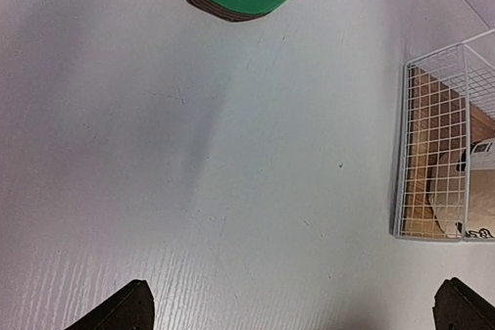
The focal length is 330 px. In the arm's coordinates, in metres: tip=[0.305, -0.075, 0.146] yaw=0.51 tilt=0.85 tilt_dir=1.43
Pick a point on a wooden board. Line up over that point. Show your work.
Wooden board: at (425, 140)
Spot straight below the gripper: (176, 244)
Gap right in the image ~ 0.256 m
Gap up in the image ~ 0.094 m
Image right, in the arm's axes = (cos(yaw), sin(yaw)) = (cos(0.51), sin(0.51)) = (0.873, 0.488)
Image up, in the arm's axes = (-sin(yaw), cos(yaw)) = (-0.488, 0.873)
Move = gap right * image right + gap up * image up = 0.256 * (0.873, 0.488) + 0.094 * (-0.488, 0.873) = (0.178, 0.207) m
Target = tip + move = (0.305, -0.075) + (0.178, 0.207) = (0.483, 0.132) m
Length of the move = sqrt(0.178**2 + 0.207**2) = 0.273 m
Already lined up (within 0.02 m)? 0.273 >= 0.02, so no
